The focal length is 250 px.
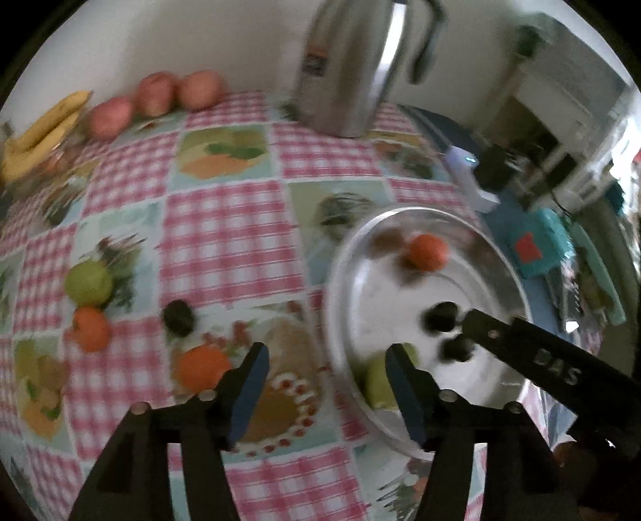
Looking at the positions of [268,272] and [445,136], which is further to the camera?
[445,136]

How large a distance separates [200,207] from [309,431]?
8.43 inches

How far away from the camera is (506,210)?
1.098ft

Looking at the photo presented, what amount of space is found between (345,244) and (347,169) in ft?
0.43

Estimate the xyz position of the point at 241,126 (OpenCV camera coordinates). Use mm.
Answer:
(-110, -206, 265)

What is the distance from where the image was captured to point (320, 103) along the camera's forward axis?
253 millimetres

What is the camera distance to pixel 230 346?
6.60 inches

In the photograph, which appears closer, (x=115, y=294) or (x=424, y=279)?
(x=115, y=294)

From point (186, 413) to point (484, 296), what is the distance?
0.29m

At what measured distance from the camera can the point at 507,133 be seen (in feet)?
1.42

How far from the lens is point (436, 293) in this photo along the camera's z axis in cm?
22.6

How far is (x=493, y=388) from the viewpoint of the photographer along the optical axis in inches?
7.51

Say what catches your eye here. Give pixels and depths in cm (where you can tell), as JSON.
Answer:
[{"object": "green fruit", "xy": [88, 282]}, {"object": "dark fruit", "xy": [178, 316], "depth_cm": 14.7}]

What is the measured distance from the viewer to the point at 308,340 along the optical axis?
183mm

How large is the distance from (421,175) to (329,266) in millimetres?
202

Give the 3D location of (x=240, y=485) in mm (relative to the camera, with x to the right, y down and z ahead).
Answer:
(-61, 147, 126)

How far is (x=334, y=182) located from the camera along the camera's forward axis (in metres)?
0.25

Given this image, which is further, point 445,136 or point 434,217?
point 445,136
